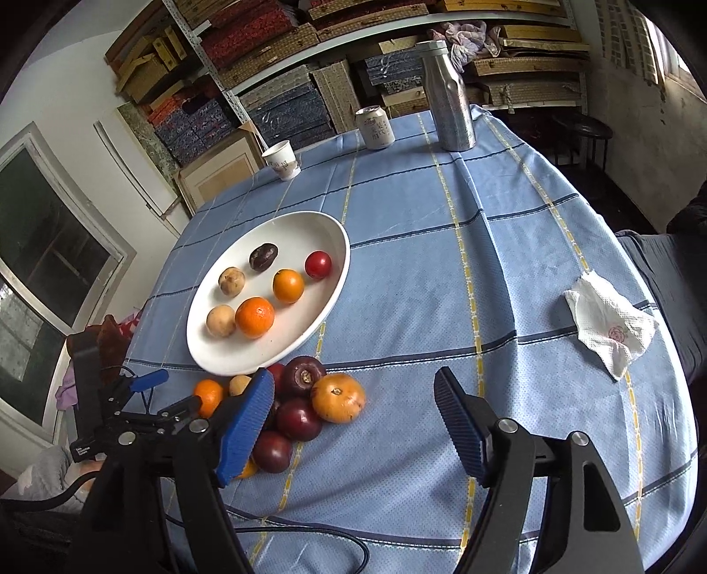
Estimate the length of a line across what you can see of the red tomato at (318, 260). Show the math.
Physical size ≈ 3.4 cm
Edges: (318, 251), (318, 279)
Size in the image = 279 - 251 = 28 px
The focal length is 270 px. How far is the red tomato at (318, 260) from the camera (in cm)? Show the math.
Depth = focal length × physical size / size in the image = 270 × 3.4 / 28 = 32.8 cm
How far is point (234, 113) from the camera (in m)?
1.163
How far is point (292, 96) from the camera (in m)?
1.086
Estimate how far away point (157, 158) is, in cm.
122.4
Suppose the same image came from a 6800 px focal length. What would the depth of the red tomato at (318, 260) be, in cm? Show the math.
Depth = focal length × physical size / size in the image = 6800 × 3.4 / 28 = 825.7 cm
